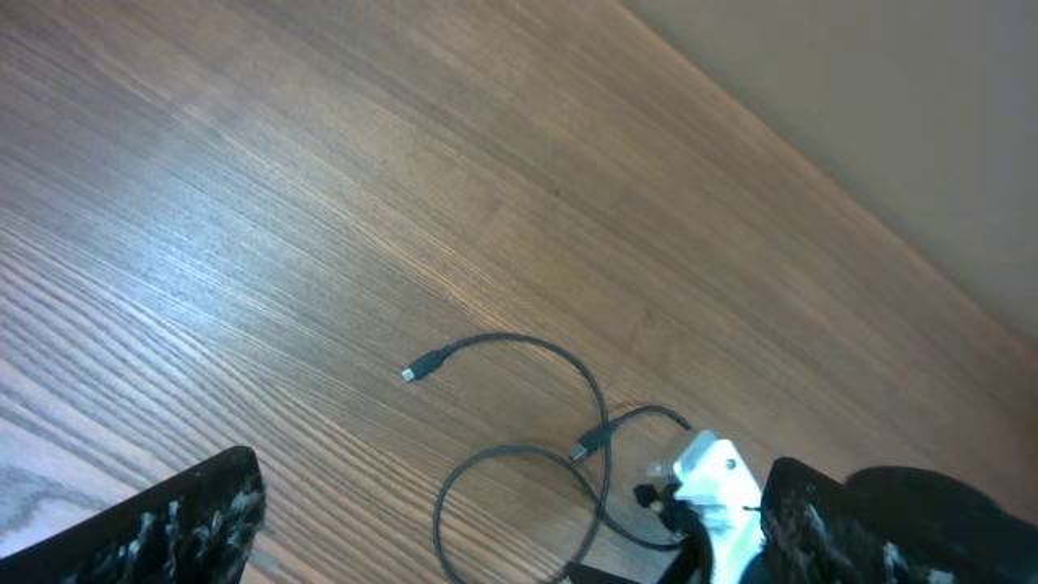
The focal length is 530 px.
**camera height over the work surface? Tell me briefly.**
The lens's height over the work surface is 40.0cm.

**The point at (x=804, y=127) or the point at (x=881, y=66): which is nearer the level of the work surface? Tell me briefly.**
The one that's lower is the point at (x=804, y=127).

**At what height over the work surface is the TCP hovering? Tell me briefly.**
The tool tip's height over the work surface is 30.6cm.

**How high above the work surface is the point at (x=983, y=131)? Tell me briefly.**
Measured up from the work surface, the point at (x=983, y=131) is at 13.3cm.

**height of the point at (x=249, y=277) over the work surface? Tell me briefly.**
The point at (x=249, y=277) is 0.0cm above the work surface.

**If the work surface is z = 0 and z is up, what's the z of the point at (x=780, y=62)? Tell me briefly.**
The point at (x=780, y=62) is 5.5cm above the work surface.

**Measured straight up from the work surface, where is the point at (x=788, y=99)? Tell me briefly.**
Measured up from the work surface, the point at (x=788, y=99) is at 3.1cm.

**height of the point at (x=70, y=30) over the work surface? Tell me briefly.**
Measured up from the work surface, the point at (x=70, y=30) is at 0.0cm.

